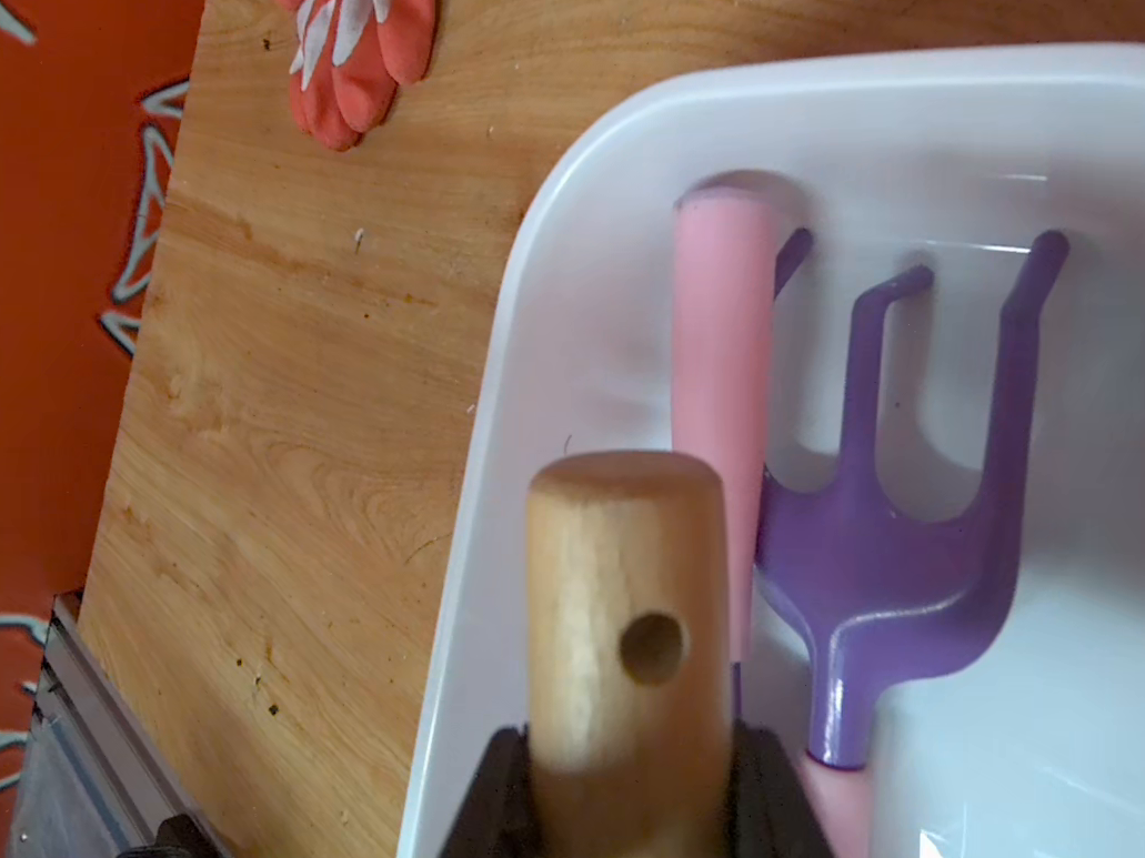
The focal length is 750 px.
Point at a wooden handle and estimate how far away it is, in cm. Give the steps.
Location: (630, 637)
Opposite edges: (529, 744), (731, 741)
Size in the image = √((731 − 529)² + (744 − 741)²) = 202 px
Physical size ≈ 2.1 cm
Distance from the camera = focal length × physical size ÷ size in the image = 750 × 2.1 ÷ 202 = 7.8 cm
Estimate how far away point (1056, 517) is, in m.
0.161
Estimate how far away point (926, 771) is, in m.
0.170
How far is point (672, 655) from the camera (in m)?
0.075
